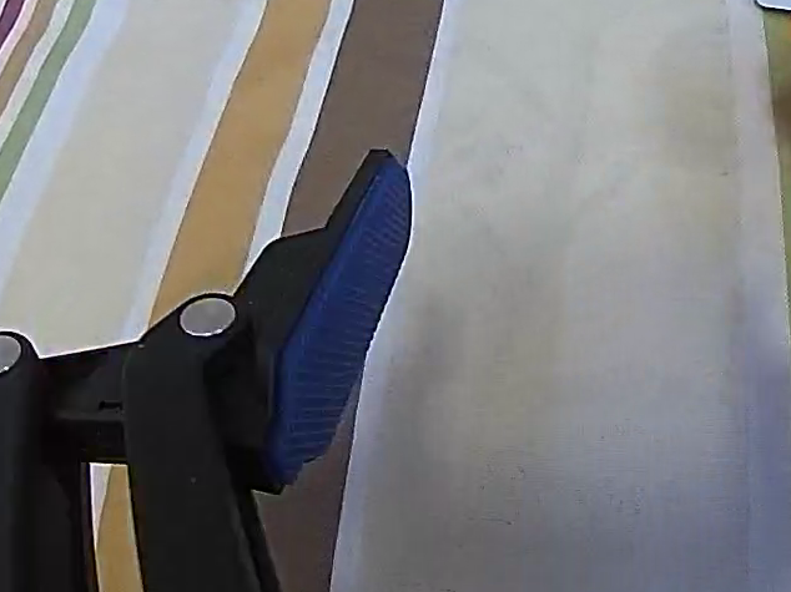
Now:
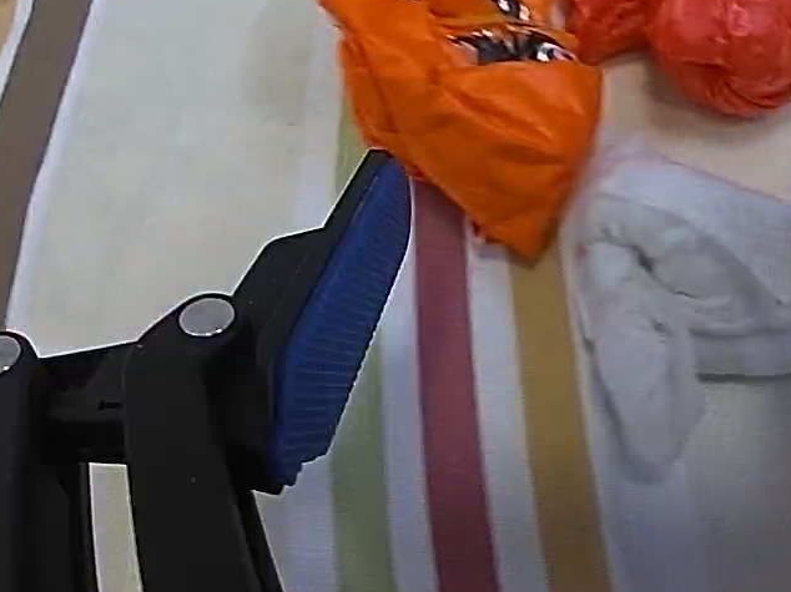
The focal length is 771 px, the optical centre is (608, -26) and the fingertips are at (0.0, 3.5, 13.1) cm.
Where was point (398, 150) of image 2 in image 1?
out of view
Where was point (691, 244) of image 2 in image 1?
out of view
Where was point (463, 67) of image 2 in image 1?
out of view
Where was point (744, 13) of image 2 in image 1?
out of view
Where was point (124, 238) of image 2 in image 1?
[517, 282]
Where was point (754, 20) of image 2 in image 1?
out of view
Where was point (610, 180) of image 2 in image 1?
out of view
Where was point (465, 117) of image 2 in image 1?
out of view
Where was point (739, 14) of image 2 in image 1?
out of view
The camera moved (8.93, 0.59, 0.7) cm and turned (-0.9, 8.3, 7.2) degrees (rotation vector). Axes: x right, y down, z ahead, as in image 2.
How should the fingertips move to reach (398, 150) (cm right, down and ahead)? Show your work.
In image 1: out of view, so can't triangulate
Depth ≈ 15.1 cm
Right of the camera ≈ -4.3 cm
Down from the camera ≈ 3.6 cm
Offset = (right, down, depth) - fingertips = (-4.3, 3.6, 15.1) - (0.0, 3.5, 13.1) = (-4.3, 0.1, 2.0) cm
Between the fingers? no
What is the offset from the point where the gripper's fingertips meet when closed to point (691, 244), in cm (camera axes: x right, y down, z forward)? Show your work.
In image 1: out of view, so can't triangulate
Depth ≈ 12.6 cm
Right of the camera ≈ 1.4 cm
Down from the camera ≈ 4.6 cm
Offset = (right, down, depth) - fingertips = (1.4, 4.6, 12.6) - (0.0, 3.5, 13.1) = (1.4, 1.1, -0.5) cm
Between the fingers? yes
